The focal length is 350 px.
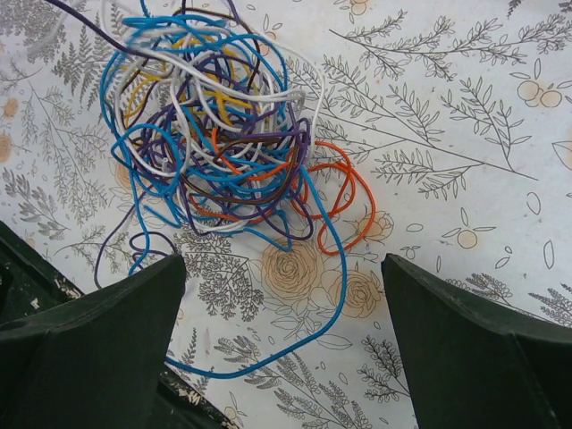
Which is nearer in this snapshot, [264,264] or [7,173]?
[264,264]

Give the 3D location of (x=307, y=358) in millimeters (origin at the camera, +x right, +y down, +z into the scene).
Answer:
(12, 83, 206)

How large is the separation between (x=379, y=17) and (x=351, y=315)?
16.9cm

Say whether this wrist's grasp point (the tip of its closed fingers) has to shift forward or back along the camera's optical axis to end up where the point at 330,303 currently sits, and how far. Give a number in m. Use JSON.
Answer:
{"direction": "forward", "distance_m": 0.053}

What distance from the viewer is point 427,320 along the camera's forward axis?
0.104 m

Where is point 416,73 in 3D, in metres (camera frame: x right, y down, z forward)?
(0.070, -0.078, 0.189)

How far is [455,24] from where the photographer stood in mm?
182

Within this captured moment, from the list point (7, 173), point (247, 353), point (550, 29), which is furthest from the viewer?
point (7, 173)

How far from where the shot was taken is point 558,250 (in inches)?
6.33

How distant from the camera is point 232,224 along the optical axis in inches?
8.65

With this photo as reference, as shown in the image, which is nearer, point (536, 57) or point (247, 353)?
point (536, 57)

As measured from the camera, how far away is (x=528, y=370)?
60 mm

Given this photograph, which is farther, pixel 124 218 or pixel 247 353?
pixel 124 218

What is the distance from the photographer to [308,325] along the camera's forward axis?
207 mm

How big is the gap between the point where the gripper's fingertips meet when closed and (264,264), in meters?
0.072

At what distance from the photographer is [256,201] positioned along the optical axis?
7.71 inches

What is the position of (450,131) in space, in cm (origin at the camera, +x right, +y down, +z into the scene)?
(8.5, -4.5, 18.1)

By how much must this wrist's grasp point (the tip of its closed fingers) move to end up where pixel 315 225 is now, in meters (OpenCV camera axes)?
(0.019, -0.015, 0.058)

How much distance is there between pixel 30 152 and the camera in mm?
318

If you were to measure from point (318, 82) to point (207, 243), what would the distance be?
125mm

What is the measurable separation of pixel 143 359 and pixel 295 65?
0.183 m

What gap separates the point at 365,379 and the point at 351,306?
4.0 cm

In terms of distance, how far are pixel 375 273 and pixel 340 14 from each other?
15.3 centimetres

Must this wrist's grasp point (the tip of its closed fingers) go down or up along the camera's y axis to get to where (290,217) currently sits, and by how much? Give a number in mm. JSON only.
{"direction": "up", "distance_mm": 20}

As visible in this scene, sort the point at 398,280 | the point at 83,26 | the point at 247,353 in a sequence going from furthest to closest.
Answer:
the point at 83,26 → the point at 247,353 → the point at 398,280

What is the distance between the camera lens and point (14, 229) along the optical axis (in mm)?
322

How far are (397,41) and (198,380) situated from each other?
0.244 metres
